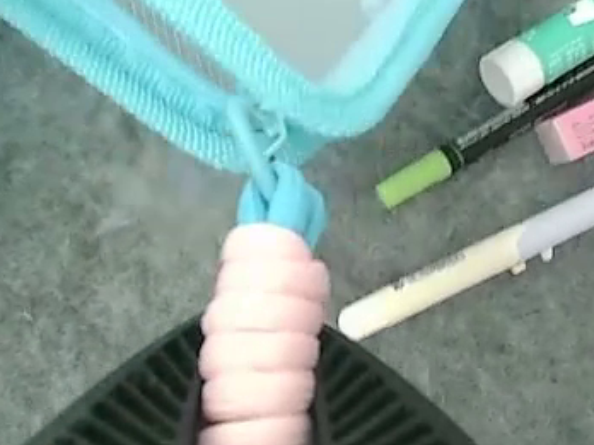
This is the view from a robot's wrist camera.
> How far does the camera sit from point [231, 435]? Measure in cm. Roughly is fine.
11
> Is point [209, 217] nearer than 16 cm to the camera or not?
No.
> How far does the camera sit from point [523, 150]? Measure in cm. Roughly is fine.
27
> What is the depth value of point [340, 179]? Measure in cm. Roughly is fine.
26
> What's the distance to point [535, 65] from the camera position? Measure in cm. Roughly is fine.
25
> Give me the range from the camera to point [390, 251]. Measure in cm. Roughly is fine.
26
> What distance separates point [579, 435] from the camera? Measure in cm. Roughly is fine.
26
